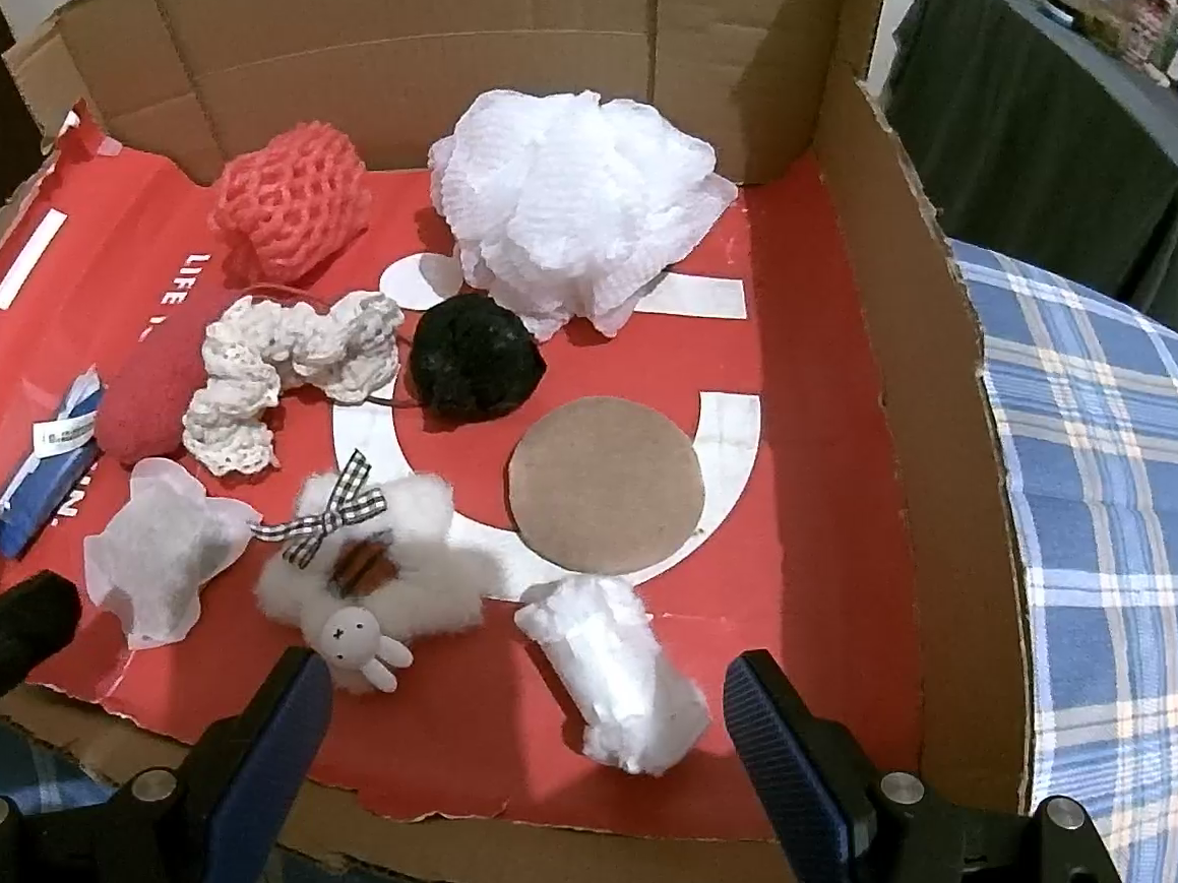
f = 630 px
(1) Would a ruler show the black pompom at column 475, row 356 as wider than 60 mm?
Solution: nope
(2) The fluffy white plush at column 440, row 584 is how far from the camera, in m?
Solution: approx. 0.160 m
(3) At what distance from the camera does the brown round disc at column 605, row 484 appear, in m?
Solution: approx. 0.174 m
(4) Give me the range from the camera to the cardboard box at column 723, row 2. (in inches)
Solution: approx. 6.7 in
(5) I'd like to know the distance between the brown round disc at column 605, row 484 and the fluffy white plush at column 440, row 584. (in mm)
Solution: approx. 53 mm
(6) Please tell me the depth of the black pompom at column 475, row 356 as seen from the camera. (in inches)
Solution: approx. 6.7 in
